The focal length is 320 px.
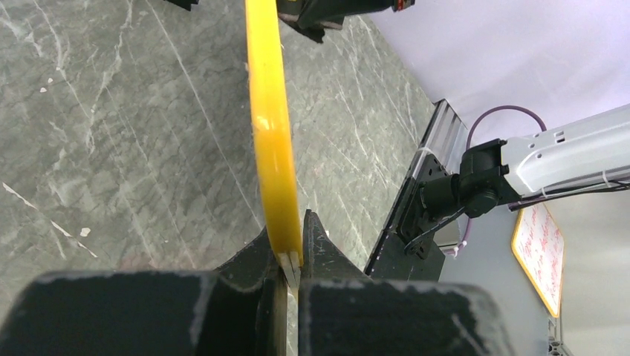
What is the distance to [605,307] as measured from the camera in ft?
2.76

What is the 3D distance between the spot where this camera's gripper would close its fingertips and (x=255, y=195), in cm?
20.8

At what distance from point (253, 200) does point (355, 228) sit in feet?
0.49

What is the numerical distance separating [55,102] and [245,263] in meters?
0.28

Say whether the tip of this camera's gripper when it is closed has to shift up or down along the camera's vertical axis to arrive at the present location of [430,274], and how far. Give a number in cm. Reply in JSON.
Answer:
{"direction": "down", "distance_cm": 12.7}

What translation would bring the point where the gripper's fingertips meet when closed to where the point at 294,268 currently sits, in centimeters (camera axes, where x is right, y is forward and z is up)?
(0.1, -6.4, -0.6)

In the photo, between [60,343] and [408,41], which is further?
[408,41]

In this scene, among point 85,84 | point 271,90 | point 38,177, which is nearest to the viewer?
point 271,90

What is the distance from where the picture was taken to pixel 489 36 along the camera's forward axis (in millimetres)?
591

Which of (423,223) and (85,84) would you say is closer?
(85,84)

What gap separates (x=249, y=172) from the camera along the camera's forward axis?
1.158 ft

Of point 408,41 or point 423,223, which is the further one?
point 408,41

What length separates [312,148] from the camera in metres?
0.42

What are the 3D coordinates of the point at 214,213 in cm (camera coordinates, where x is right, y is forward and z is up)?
(-9.8, 31.5, -3.3)

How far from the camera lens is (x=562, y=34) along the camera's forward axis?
542mm

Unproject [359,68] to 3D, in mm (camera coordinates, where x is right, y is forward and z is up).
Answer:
(78, 546, 190)

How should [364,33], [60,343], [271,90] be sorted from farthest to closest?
[364,33], [271,90], [60,343]

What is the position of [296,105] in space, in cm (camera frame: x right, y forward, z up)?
(-2.4, 42.7, 9.9)

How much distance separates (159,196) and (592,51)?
2.308 ft

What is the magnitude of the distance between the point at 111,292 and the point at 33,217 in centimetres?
27.1

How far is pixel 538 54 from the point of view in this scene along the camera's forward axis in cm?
57.6

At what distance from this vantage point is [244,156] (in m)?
0.35

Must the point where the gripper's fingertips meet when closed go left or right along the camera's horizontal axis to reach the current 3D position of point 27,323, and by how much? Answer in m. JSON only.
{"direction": "left", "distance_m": 0.022}

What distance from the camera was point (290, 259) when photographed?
0.08 metres

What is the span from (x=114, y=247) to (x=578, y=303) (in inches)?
42.10

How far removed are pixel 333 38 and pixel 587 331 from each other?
3.156ft

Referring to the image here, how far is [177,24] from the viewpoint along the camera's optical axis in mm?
352
